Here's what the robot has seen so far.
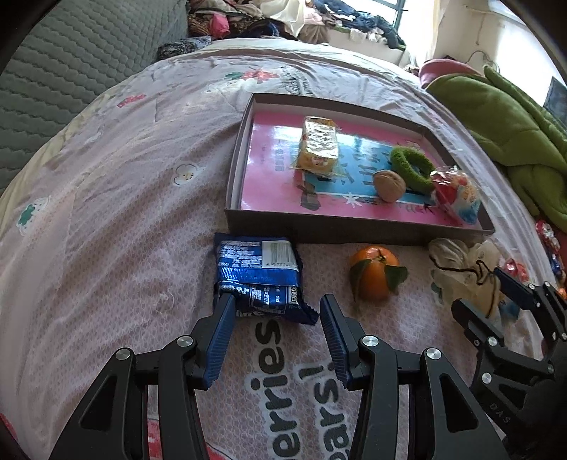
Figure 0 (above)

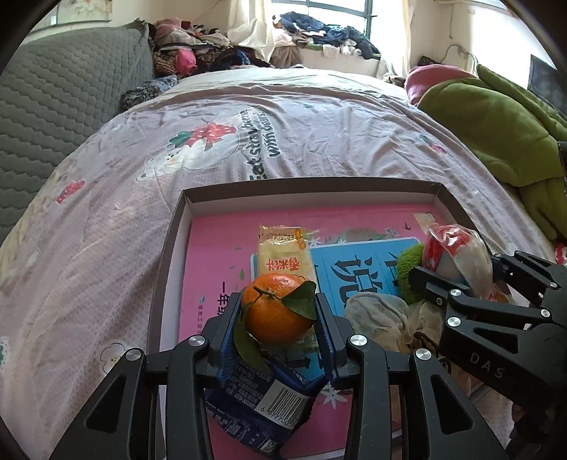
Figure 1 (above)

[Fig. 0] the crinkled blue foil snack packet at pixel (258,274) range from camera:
12.9 cm
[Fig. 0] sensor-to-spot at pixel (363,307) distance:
14.0 cm
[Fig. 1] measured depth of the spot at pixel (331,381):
6.6 cm
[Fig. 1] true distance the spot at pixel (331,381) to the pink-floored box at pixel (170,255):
14.2 cm
